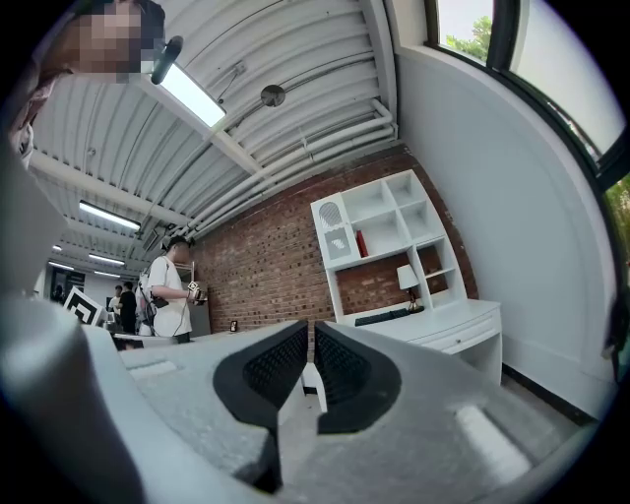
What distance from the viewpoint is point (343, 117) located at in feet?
4.609

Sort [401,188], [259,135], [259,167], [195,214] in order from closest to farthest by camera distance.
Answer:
[401,188] < [259,135] < [259,167] < [195,214]

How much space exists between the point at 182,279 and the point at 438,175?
448.5 centimetres

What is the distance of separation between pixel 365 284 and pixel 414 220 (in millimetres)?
759

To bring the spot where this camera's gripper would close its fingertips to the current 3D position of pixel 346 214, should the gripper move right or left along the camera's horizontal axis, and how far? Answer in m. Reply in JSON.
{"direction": "right", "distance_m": 0.300}

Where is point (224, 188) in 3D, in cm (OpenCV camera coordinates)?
(-143.3, -102.9, 212.4)

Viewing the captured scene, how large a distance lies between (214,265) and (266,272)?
3.973 ft

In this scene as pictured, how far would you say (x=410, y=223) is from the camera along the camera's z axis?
1.210 m

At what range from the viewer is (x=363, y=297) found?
4.387 feet

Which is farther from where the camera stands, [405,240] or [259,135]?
[259,135]

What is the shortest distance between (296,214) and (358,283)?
3.628 ft

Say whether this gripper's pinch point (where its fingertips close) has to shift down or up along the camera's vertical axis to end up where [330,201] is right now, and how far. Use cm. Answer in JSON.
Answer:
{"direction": "up", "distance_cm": 51.2}

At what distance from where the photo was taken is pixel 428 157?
112.7 cm

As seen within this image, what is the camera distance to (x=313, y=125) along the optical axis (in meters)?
1.502

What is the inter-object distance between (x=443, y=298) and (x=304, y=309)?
4.342 ft

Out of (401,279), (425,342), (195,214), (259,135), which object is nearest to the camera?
(425,342)

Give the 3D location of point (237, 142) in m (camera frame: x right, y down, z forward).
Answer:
(-0.915, -1.335, 1.465)

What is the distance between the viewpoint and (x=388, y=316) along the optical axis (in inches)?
41.40

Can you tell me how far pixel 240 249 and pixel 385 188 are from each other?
6.587 ft

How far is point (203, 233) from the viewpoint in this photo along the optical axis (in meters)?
2.625

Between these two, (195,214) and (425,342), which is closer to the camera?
(425,342)

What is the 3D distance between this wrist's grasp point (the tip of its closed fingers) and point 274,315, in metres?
1.764

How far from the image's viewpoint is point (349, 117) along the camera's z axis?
1406 millimetres

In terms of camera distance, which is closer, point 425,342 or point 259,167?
point 425,342

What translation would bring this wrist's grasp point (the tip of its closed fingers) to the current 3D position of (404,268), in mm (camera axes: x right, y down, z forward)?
(737, 82, 968)

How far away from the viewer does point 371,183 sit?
1.217 metres

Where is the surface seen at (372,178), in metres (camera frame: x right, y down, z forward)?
(0.685, -0.832, 1.536)
